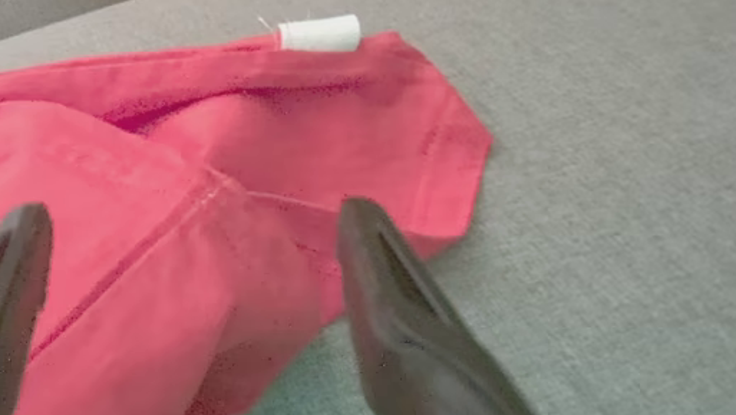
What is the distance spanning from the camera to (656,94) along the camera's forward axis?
0.267 m

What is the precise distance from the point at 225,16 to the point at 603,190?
0.182m

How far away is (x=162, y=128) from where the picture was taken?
203 mm

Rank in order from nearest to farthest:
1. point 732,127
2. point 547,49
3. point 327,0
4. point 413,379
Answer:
point 413,379
point 732,127
point 547,49
point 327,0

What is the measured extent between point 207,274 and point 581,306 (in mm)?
108

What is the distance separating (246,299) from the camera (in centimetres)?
14.2

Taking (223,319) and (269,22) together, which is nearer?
(223,319)

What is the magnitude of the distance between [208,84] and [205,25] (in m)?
0.126

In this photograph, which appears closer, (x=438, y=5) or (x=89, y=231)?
(x=89, y=231)

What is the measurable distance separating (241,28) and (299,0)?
35 mm

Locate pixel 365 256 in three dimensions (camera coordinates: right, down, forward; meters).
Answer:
(-0.001, 0.007, 0.099)

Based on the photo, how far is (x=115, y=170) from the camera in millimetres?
151

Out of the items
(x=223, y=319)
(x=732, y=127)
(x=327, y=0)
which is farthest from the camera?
(x=327, y=0)

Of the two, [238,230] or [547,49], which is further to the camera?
[547,49]

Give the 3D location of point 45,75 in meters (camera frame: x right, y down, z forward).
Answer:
(-0.099, -0.041, 0.204)

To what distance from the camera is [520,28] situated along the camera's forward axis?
0.300 m

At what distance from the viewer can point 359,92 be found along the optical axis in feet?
0.753

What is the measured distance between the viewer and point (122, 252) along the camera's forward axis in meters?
0.136

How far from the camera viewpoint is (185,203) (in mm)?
143

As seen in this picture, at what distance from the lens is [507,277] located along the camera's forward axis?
0.210m

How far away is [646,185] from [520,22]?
98 mm

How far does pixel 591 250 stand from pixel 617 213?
0.056 feet

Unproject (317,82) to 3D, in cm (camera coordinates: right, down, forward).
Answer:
(-1.5, -3.8, 22.0)
